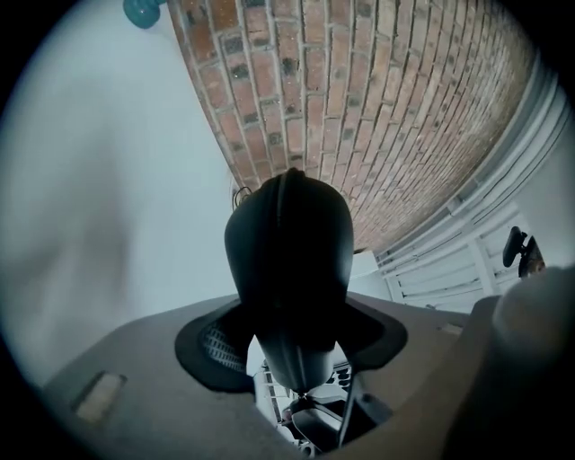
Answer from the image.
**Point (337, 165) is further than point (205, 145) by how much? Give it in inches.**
Point (337, 165) sits 8.6 inches further back.

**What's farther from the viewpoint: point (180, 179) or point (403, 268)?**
Probably point (403, 268).

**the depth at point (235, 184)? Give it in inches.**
Depth: 18.2 inches.

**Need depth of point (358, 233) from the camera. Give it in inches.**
Roughly 45.5 inches from the viewpoint.

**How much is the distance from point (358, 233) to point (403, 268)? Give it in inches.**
Roughly 54.8 inches in a straight line.

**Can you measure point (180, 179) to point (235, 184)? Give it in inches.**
It comes to 11.2 inches.

